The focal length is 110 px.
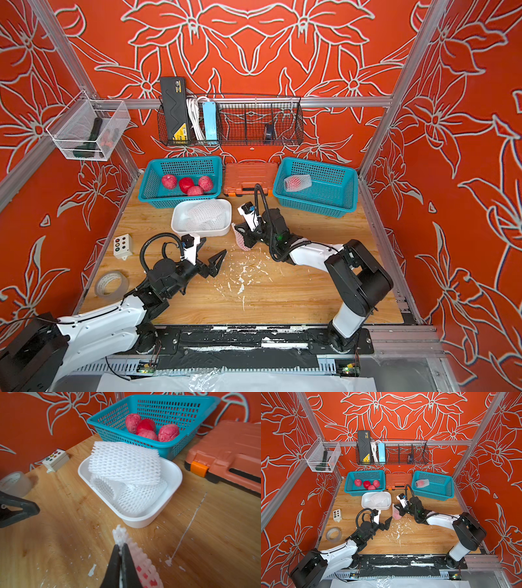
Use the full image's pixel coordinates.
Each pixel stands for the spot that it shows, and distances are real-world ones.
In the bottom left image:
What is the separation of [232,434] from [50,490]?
0.542 meters

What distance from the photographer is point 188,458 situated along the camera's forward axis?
288 millimetres

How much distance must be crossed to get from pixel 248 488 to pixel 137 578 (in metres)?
0.284

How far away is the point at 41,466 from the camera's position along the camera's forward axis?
44.6 cm

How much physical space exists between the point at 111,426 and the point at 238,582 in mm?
544

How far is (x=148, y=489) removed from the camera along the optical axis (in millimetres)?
250

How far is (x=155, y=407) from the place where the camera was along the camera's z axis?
17.52 inches

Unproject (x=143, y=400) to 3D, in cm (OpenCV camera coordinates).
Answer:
(5.4, -35.5, 46.1)

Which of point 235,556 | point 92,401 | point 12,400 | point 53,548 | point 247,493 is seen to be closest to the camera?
point 235,556

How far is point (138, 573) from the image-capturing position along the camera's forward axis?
0.088 meters

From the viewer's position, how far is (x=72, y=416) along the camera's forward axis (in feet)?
1.622

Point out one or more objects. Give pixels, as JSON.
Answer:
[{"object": "white tray", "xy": [139, 522]}]

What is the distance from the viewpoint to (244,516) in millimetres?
232

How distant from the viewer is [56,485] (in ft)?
1.176

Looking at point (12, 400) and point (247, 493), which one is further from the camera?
point (12, 400)

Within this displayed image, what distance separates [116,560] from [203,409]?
17.72 inches

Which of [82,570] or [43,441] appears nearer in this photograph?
[82,570]

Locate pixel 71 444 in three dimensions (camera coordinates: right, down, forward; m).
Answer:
(-0.311, -0.224, 0.548)
